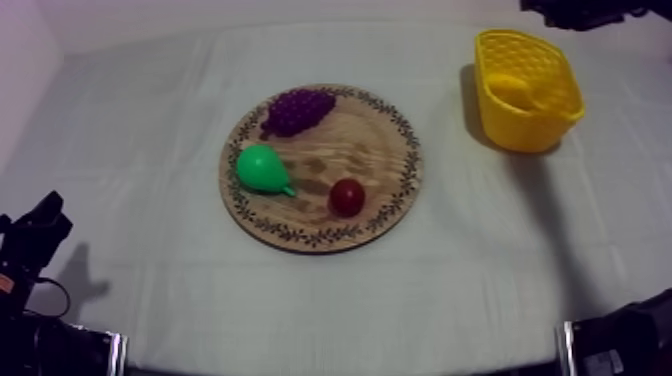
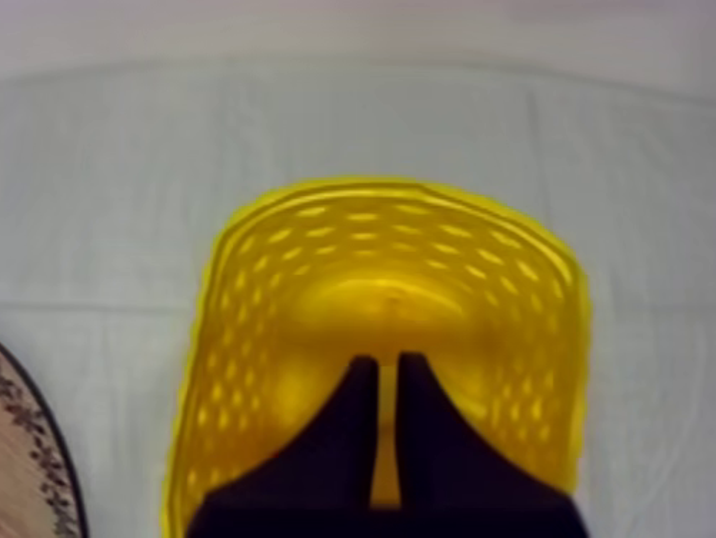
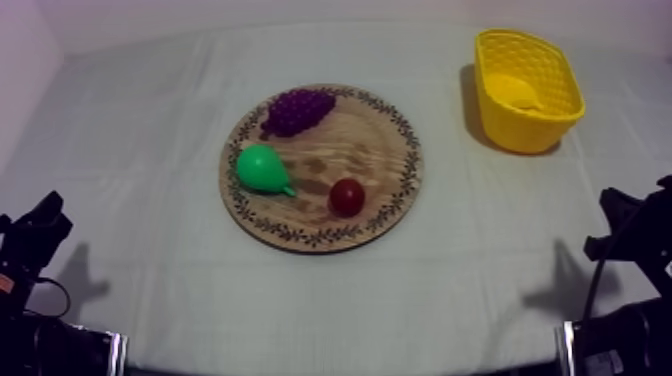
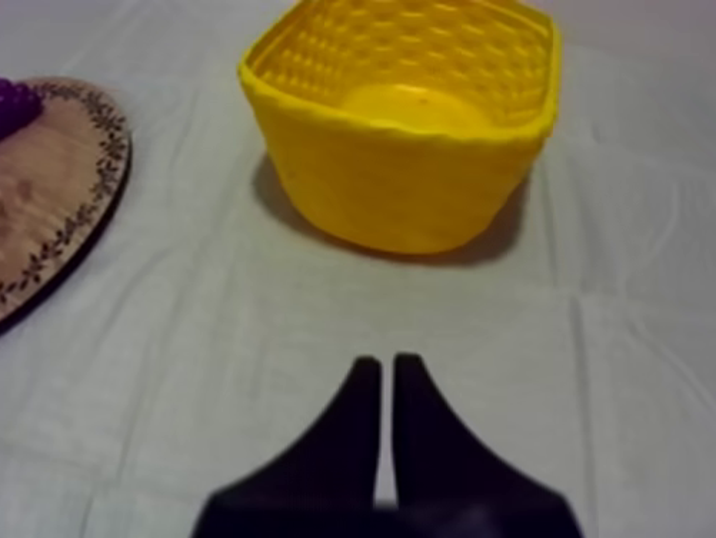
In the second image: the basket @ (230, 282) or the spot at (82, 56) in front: the basket @ (230, 282)
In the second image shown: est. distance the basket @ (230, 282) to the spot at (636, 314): 27cm
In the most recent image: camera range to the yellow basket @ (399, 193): 29cm
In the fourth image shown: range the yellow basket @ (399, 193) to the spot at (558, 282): 13cm
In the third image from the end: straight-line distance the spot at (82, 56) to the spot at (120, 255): 19cm
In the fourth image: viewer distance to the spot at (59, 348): 29cm
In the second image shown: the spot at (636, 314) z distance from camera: 35cm
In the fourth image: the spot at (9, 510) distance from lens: 22cm
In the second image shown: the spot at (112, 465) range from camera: 32cm
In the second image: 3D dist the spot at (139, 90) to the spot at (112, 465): 28cm
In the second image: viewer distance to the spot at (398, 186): 26cm
